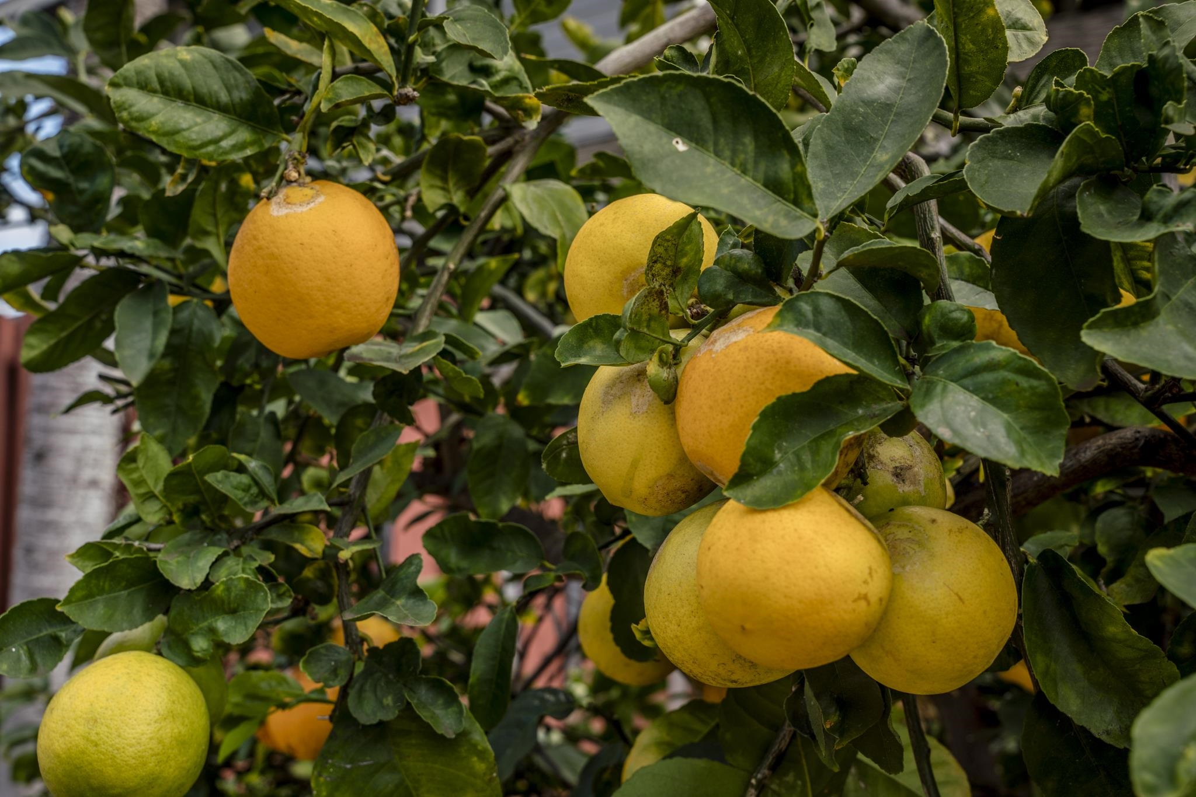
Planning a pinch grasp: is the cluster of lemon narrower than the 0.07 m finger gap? No.
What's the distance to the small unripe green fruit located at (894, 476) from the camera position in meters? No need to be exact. About 0.51 m.
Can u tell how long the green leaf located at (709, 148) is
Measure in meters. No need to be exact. Estimated 0.09 m.
